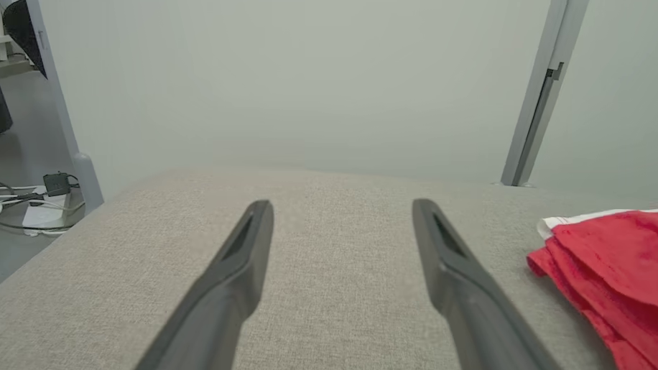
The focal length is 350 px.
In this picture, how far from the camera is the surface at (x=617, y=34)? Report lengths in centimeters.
63.6
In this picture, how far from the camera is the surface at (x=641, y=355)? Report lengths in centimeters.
19.0
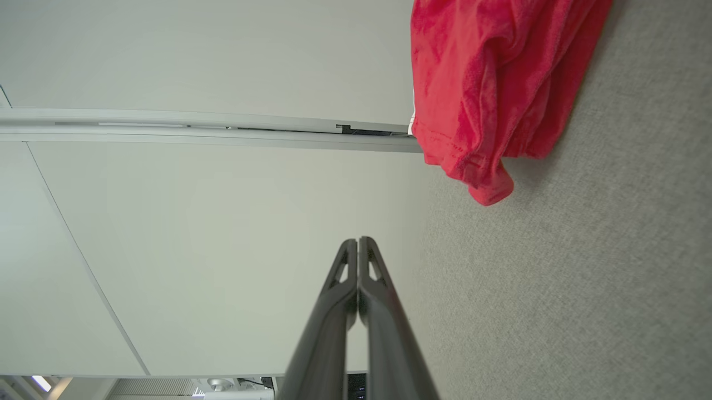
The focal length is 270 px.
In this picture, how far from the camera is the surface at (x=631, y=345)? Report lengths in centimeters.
12.9
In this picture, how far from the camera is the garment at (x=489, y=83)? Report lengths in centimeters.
14.8
